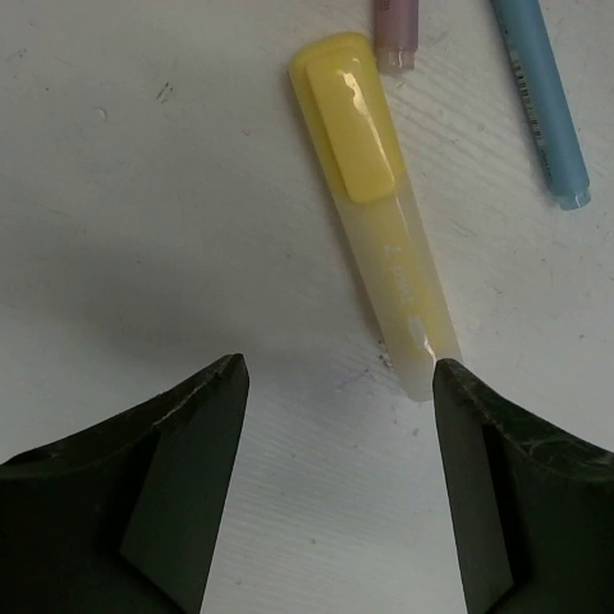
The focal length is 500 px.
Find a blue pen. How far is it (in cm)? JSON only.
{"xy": [539, 90], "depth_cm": 15.0}
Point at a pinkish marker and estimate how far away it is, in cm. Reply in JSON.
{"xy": [395, 32], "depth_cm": 14.0}
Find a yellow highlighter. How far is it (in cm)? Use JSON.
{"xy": [371, 218], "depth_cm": 15.2}
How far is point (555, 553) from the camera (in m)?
0.061
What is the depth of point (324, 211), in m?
0.163
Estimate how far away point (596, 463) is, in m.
0.070
